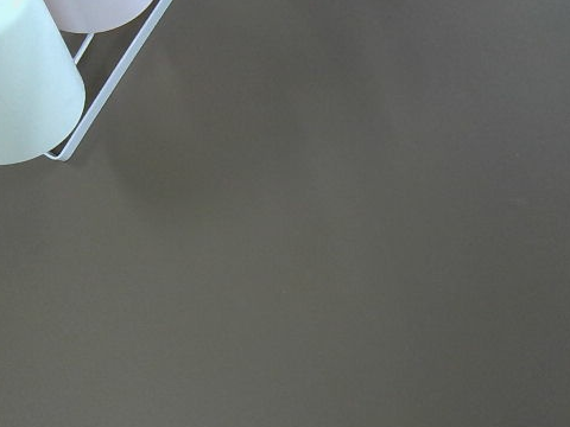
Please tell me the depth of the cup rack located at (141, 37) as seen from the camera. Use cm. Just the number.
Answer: 35.4
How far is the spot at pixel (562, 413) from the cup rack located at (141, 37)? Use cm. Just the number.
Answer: 36.8
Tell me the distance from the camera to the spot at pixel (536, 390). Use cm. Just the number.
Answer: 36.7
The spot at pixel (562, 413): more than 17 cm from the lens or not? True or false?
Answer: true
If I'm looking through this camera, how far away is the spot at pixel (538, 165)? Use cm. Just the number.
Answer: 36.2
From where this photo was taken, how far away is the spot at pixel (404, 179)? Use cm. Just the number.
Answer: 36.1
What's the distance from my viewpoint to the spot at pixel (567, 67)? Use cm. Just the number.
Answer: 36.0
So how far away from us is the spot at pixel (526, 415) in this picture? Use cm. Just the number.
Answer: 36.7
